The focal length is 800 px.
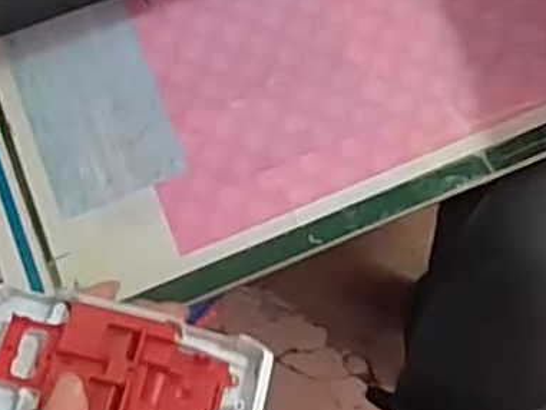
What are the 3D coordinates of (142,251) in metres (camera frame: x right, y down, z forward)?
(-0.066, 0.023, 0.410)

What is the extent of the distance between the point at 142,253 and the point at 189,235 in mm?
25

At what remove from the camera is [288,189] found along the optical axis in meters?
0.412

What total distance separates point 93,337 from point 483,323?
302mm

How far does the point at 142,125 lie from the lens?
1.371 ft

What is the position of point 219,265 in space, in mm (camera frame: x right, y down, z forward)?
(-27, 30, 410)

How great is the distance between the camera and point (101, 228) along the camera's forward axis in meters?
0.413

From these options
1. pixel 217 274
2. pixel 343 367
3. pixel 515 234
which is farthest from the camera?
pixel 343 367

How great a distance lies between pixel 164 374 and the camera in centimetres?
34.9

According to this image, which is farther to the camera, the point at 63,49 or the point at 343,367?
the point at 343,367

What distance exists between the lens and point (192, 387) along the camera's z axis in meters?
0.350

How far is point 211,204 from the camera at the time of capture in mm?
414

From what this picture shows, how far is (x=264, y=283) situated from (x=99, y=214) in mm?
717

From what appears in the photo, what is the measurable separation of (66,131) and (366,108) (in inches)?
6.19

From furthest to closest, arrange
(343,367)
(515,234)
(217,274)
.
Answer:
(343,367), (515,234), (217,274)

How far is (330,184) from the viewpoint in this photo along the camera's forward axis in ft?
1.352

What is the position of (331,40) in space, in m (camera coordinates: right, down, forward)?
(0.032, -0.088, 0.422)

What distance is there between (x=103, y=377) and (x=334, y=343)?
31.21 inches

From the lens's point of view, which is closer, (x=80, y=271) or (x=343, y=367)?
(x=80, y=271)

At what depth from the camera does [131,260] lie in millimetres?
409

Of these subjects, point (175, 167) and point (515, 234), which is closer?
point (175, 167)

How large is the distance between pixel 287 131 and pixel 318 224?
51mm

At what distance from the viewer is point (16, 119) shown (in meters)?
0.420
